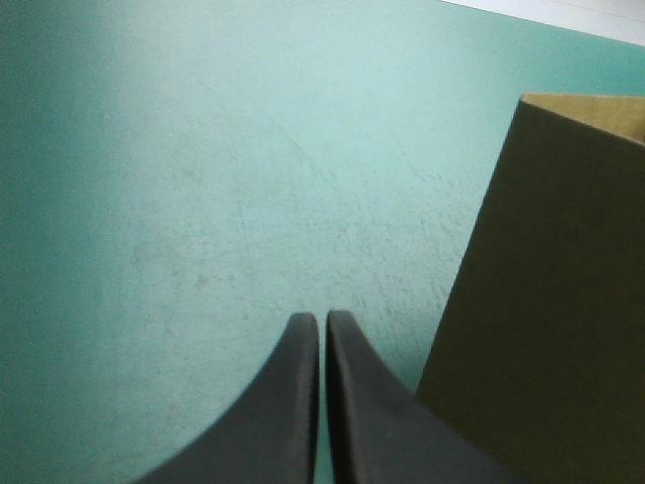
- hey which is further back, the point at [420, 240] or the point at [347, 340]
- the point at [420, 240]
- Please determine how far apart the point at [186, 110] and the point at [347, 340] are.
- 33.0 cm
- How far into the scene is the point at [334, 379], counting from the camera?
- 9.6 cm
